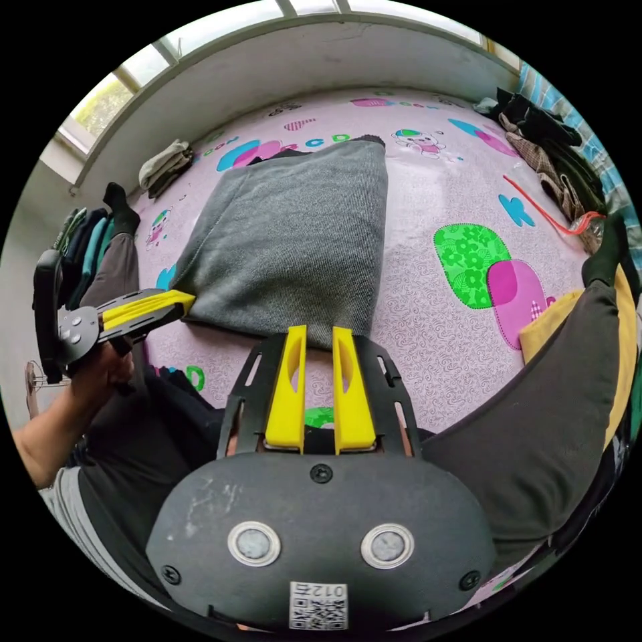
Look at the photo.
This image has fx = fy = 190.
**If I'm looking through this camera, how far away is point column 225, row 332?**
25.5 centimeters

**What's the distance from my viewpoint to point column 217, row 190?**
24.9 centimeters

**Work out how far point column 407, row 218 is from the camera's viewpoint.**
23.3 centimeters

**Of the two, point column 314, row 280 and point column 454, row 194, which one is farther back?**
point column 454, row 194

**From the camera, how far is point column 250, row 190?**
23.5 centimeters

**Depth reading at point column 182, row 376?**
25.2 centimeters

